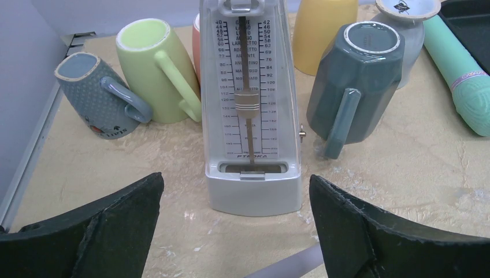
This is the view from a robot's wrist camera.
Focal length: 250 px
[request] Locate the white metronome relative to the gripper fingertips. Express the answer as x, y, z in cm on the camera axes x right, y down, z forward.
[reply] (1.0, -4.3, 1.0)
